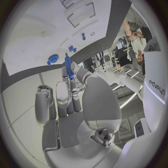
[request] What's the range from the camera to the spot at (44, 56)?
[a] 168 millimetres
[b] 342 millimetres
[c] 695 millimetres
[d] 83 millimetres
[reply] a
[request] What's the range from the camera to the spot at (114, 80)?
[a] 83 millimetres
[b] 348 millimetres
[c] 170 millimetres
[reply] b
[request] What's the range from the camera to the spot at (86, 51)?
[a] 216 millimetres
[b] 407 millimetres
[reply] b
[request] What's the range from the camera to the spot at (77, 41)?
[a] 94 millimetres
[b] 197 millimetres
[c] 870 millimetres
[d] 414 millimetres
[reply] b
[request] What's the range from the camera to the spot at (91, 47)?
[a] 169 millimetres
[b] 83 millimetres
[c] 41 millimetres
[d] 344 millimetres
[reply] d
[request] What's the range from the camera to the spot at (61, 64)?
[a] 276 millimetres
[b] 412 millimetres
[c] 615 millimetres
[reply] b
